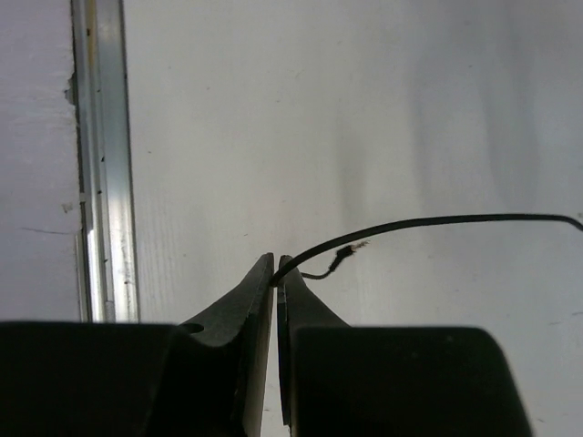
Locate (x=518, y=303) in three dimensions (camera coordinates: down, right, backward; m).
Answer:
(0.087, 0.249, -0.387)

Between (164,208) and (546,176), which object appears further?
(546,176)

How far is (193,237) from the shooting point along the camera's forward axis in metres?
0.32

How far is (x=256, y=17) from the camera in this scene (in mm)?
340

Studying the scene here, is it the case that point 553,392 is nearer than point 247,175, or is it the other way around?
point 247,175

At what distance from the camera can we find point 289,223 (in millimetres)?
340

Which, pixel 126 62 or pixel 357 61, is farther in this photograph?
pixel 357 61

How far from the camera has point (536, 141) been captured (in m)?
0.40

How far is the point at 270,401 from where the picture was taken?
0.09 m

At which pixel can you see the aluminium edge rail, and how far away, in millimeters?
(105, 155), 311 millimeters

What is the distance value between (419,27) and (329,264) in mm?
267

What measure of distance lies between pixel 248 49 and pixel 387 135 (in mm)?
160

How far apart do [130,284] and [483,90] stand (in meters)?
0.41

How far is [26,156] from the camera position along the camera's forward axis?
0.29m

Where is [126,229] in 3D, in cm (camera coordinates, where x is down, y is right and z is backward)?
(0.5, -14.6, -31.3)

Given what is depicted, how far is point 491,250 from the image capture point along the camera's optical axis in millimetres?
382

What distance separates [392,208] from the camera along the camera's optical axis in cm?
36.1

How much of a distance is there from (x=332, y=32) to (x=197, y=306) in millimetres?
297
